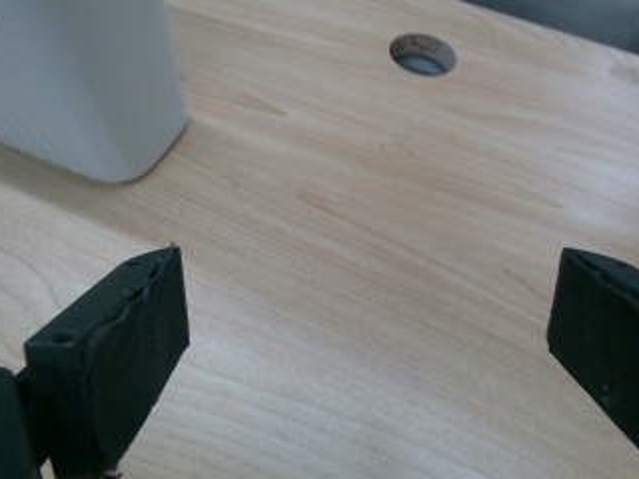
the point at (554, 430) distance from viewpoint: 18.5 cm.
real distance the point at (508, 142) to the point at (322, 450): 21.3 cm.
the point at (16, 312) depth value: 19.6 cm.
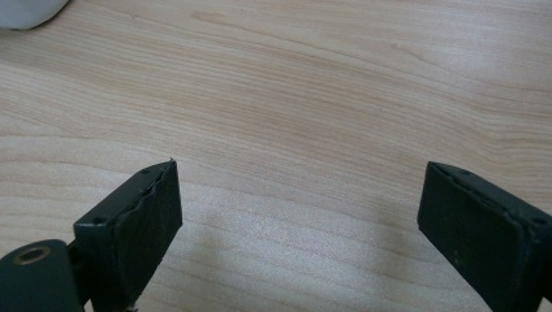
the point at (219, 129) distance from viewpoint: 13.4 cm.
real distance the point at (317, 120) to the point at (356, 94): 2.5 cm.
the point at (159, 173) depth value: 8.3 cm.
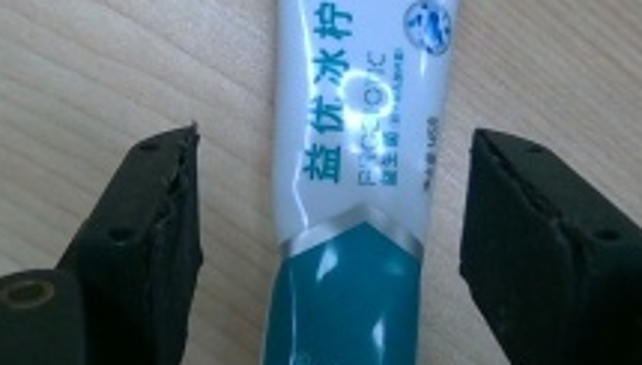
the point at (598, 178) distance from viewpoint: 16.2 cm.
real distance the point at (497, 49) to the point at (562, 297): 9.6 cm.
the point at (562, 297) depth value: 7.5 cm.
